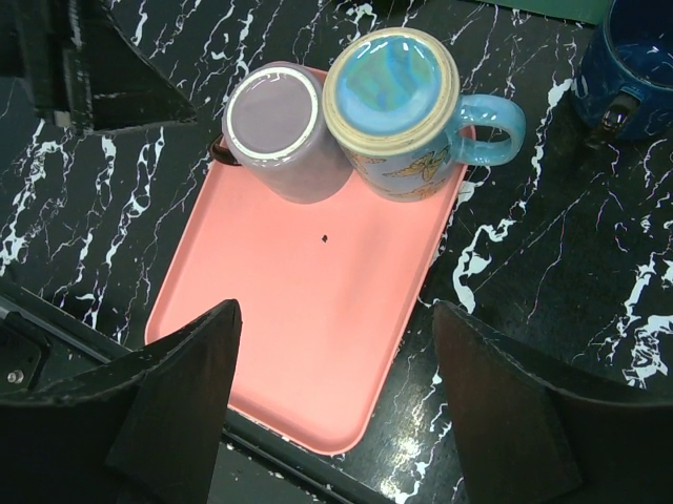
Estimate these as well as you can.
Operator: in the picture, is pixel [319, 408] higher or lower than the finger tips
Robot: lower
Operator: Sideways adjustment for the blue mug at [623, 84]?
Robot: 7 inches to the right
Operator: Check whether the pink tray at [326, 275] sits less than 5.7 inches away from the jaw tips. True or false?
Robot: false
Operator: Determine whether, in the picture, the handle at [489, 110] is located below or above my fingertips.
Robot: above
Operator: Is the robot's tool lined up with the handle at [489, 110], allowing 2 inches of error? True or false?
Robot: false
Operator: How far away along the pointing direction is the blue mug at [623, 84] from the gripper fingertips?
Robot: 6 inches
